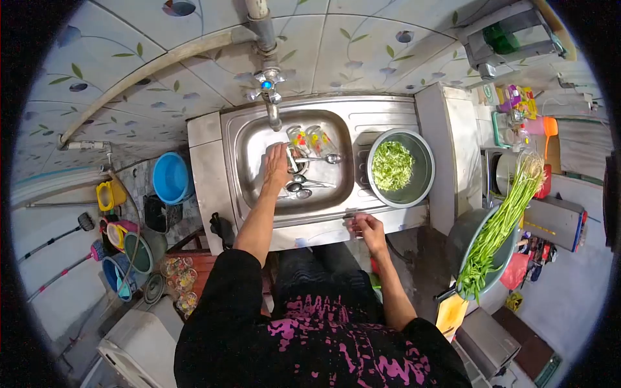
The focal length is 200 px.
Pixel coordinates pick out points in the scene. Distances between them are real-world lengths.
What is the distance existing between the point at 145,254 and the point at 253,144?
123.9 cm

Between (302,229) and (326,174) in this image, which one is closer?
(302,229)

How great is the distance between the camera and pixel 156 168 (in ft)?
3.083

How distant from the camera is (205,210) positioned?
59.6 centimetres

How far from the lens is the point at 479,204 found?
1.671 feet

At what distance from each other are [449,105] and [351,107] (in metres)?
0.316

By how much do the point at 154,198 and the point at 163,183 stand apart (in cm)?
17.9

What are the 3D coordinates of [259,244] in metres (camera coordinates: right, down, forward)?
(-0.118, 0.089, 0.396)

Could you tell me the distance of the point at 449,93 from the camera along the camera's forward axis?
0.430m

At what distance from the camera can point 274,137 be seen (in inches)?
27.45

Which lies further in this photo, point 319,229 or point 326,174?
point 326,174

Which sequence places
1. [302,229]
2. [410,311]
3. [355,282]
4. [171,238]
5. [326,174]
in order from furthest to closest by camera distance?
1. [171,238]
2. [326,174]
3. [302,229]
4. [355,282]
5. [410,311]

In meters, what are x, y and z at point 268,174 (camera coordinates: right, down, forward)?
(-0.145, -0.082, 0.593)

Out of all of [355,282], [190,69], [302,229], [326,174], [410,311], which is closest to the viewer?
[190,69]

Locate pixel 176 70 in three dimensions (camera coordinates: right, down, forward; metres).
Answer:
(-0.262, -0.247, 0.242)

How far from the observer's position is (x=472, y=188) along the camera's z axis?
19.50 inches

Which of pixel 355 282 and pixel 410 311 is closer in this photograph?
pixel 410 311

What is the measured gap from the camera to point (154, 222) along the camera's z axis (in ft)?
3.615

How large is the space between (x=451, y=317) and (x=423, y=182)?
0.586 meters

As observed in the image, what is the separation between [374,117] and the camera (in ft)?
1.957

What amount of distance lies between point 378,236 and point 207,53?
0.575 m

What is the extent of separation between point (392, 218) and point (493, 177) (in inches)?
24.90

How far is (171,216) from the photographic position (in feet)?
3.602
